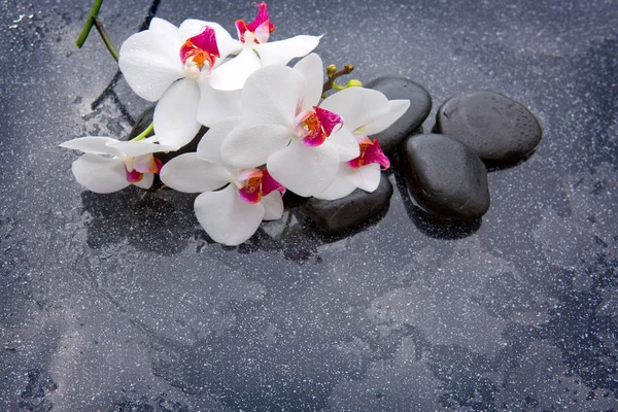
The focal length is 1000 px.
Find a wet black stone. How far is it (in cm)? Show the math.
Position in the image: (490, 127)
Opposite edges: (438, 109), (539, 142)
Size in the image = sqrt((539 - 438)**2 + (142 - 109)**2) = 106 px
True size ~ 8.0 cm
Depth = focal length * true size / size in the image = 1000 * 8.0 / 106 = 75.5 cm
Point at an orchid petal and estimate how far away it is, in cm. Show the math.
Position in the image: (151, 61)
Opposite edges: (140, 96), (164, 24)
Size in the image = sqrt((164 - 140)**2 + (96 - 24)**2) = 76 px
True size ~ 4.9 cm
Depth = focal length * true size / size in the image = 1000 * 4.9 / 76 = 64.5 cm
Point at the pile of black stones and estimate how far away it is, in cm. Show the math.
Position in the image: (427, 157)
Opposite edges: (156, 187), (539, 135)
Size in the image = sqrt((539 - 156)**2 + (187 - 135)**2) = 387 px
True size ~ 28.0 cm
Depth = focal length * true size / size in the image = 1000 * 28.0 / 387 = 72.4 cm
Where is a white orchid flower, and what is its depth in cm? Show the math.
Position in the image: (287, 130)
Opposite edges: (242, 97), (337, 165)
Size in the image = sqrt((337 - 242)**2 + (165 - 97)**2) = 117 px
True size ~ 7.3 cm
Depth = focal length * true size / size in the image = 1000 * 7.3 / 117 = 62.4 cm
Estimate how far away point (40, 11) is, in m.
0.785
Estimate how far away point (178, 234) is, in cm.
70.9
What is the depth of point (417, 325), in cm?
69.8
